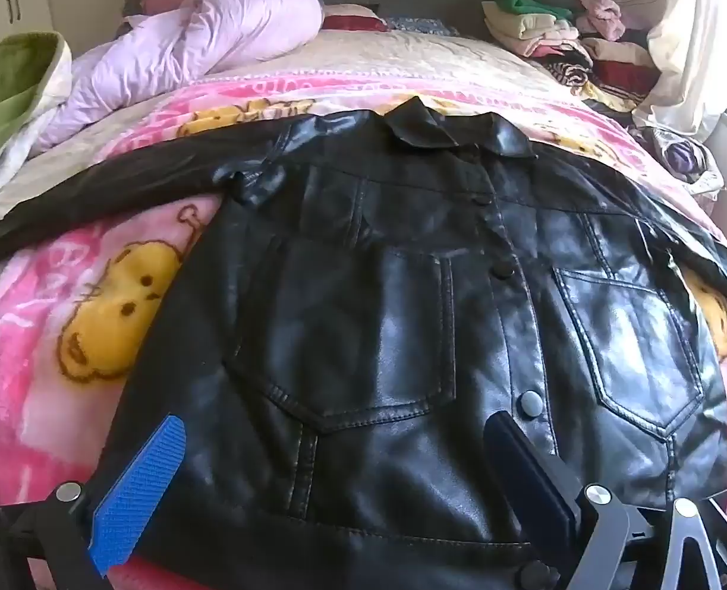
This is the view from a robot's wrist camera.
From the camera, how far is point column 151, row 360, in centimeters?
18.3 cm.
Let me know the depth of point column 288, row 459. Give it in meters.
Maybe 0.158 m.
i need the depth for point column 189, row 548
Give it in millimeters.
Approximately 121 mm.
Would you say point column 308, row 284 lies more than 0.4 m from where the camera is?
Nope
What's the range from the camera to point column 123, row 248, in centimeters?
Somewhere near 28.5 cm.
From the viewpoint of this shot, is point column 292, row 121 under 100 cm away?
Yep
